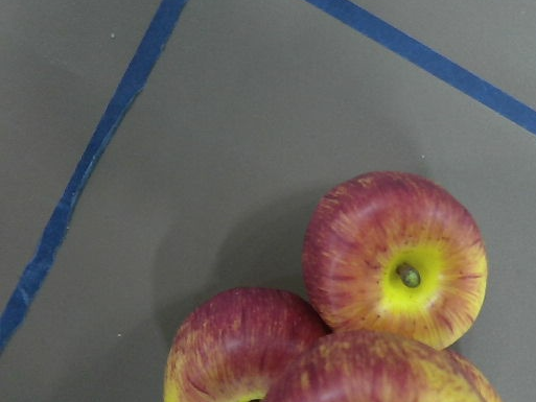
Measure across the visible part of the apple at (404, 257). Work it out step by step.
True size ≈ 6.7 cm
Edges: (304, 240), (487, 271)
Size in pixels = sqrt((487 - 304)^2 + (271 - 240)^2) = 186 px
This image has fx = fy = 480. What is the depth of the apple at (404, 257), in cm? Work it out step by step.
Depth = focal length * true size / size in pixels = 480 * 6.7 / 186 = 17.3 cm
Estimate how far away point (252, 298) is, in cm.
18.6
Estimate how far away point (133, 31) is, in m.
0.207
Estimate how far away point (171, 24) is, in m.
0.208
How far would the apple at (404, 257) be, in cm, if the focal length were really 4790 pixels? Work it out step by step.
Depth = focal length * true size / size in pixels = 4790 * 6.7 / 186 = 172.5 cm
